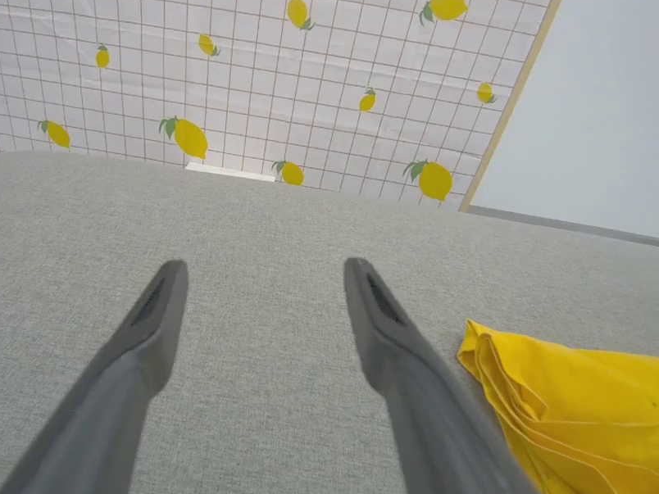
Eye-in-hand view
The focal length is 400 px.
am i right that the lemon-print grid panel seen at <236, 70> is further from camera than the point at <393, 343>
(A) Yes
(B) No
A
